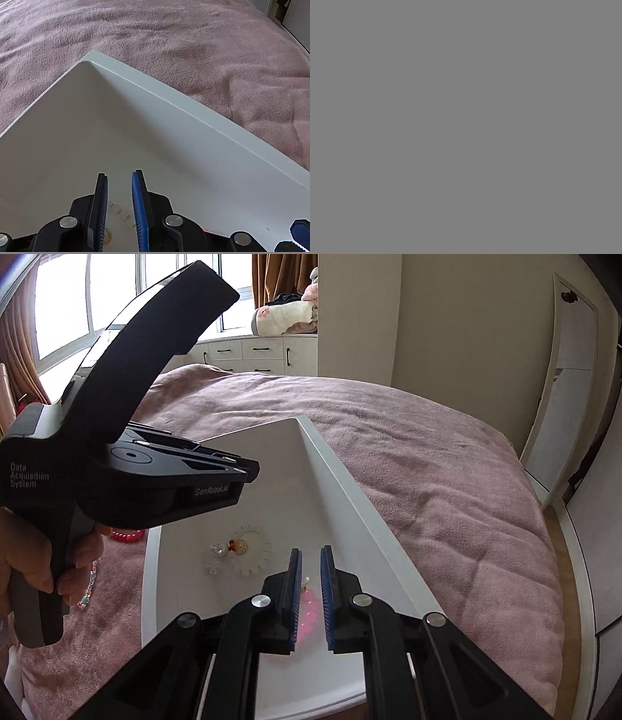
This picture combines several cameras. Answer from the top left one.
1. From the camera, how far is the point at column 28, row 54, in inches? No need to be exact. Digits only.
12
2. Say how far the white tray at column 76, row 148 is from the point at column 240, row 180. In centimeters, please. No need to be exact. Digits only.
17
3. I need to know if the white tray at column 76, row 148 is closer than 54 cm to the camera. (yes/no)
yes
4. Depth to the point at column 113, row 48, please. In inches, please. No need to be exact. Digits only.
12
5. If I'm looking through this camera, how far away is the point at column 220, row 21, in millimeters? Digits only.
389
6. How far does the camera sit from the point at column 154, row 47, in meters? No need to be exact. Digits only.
0.32
